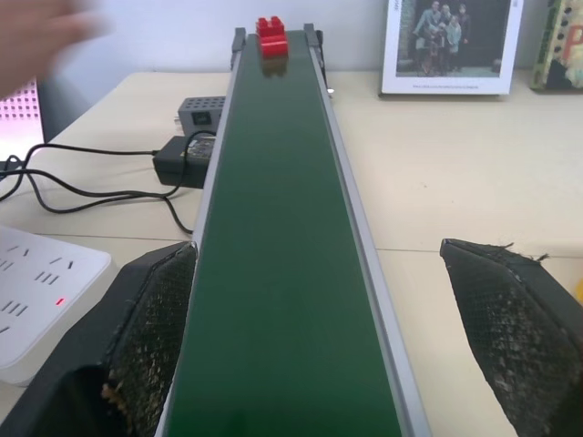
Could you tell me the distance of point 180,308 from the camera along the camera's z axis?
8.7cm

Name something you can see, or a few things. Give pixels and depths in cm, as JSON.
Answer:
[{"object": "black power adapter", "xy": [185, 162], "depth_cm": 36.2}]

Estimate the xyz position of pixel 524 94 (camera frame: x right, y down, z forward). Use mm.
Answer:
(327, -178, 498)

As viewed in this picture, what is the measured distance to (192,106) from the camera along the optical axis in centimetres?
45.3

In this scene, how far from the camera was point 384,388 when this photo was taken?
0.135 metres

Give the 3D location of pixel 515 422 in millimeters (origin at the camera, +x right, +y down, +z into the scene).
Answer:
(44, 40, 70)

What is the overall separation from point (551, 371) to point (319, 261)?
13.1 cm

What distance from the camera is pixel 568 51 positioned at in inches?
18.37

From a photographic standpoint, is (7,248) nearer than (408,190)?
Yes

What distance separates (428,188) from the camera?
347 millimetres

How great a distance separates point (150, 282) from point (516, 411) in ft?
0.253

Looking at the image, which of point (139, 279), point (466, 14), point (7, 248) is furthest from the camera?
point (466, 14)

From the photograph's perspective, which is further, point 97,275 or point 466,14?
point 466,14

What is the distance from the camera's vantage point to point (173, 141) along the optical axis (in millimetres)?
390

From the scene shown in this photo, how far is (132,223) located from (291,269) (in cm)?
22.0

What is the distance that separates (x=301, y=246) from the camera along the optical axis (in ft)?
0.650

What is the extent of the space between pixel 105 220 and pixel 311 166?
0.220 m

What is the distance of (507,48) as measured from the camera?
463 millimetres
